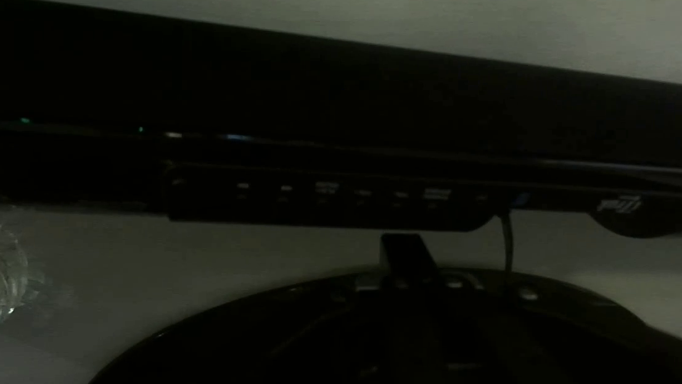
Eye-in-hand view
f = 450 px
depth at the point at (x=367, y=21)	0.220m
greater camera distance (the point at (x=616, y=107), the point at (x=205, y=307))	the point at (x=205, y=307)
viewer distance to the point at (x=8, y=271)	0.197m
